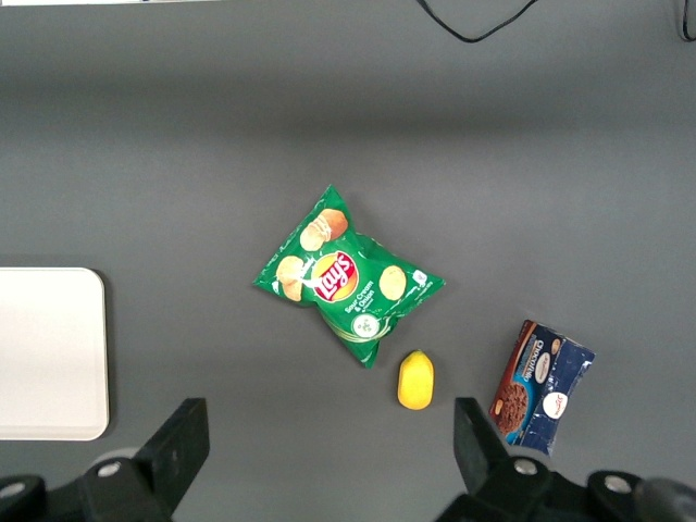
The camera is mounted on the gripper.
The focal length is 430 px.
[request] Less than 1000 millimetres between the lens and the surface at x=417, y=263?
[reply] yes
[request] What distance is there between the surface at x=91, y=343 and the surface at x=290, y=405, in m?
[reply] I'd say 0.286 metres.
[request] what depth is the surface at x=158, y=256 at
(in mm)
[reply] The camera is 591 millimetres from the surface at x=158, y=256.
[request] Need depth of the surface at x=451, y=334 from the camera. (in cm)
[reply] About 61.0 centimetres from the camera.
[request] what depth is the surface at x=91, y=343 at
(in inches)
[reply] It's 23.5 inches away.
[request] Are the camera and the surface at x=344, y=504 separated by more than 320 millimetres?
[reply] yes
